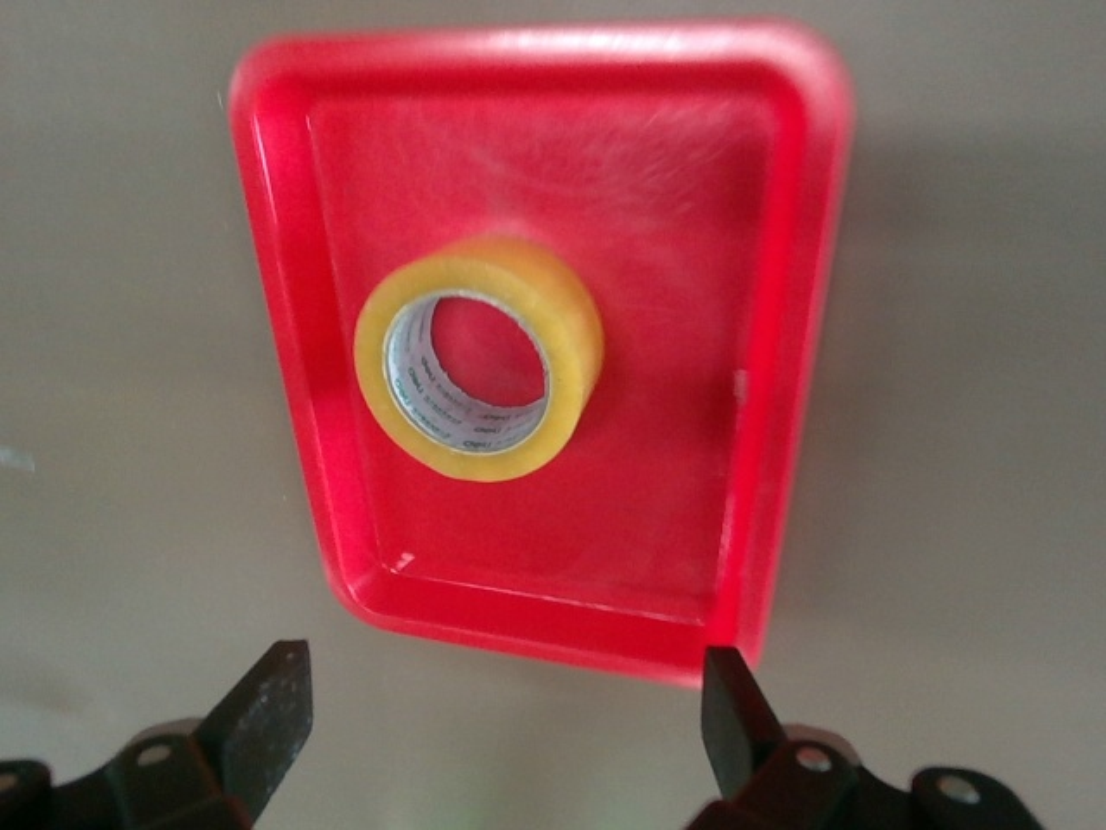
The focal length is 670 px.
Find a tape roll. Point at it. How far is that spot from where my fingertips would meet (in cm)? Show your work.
Where the fingertips would meet: at (513, 661), depth ≈ 16.4 cm
Tape roll: at (474, 440), depth ≈ 33.6 cm
Ahead = object depth - fingertip depth = 33.6 - 16.4 = 17.2 cm
Right of the fingertips ≈ -3.1 cm
Down from the fingertips ≈ -4.9 cm
Distance = √(ahead² + right² + down²) = √(17.2² + (-3.1)² + (-4.9)²) = 18.2 cm
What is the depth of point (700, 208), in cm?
29.5
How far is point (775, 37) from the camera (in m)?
0.241
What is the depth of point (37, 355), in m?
0.439
